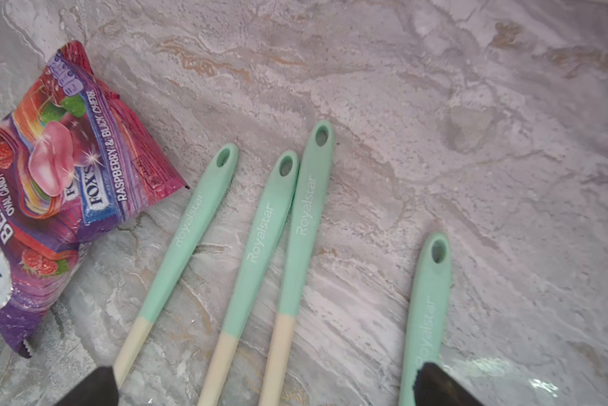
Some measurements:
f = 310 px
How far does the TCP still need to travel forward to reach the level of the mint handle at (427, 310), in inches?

2.6 in

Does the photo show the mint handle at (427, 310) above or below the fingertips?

above

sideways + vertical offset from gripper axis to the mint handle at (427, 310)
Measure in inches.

3.5 in right, then 1.6 in down

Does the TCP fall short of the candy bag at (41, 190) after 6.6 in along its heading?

no

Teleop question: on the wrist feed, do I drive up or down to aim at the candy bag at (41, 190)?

up

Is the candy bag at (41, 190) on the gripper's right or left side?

left

